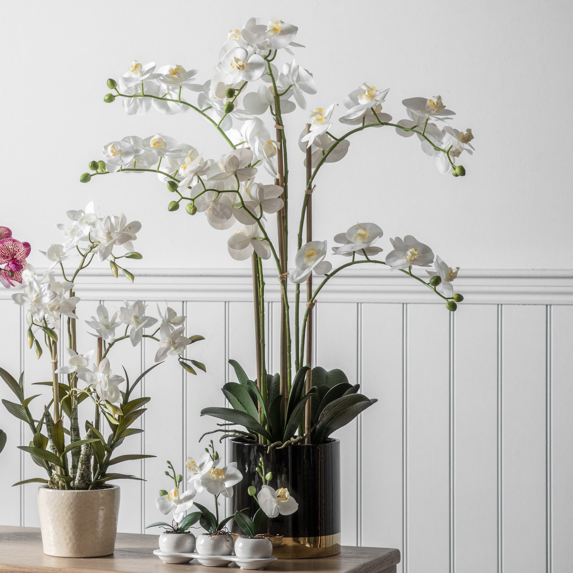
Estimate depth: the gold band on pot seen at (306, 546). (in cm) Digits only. 200
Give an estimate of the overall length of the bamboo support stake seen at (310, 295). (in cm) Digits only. 59
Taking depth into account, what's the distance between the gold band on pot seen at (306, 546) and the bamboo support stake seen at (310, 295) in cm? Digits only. 46
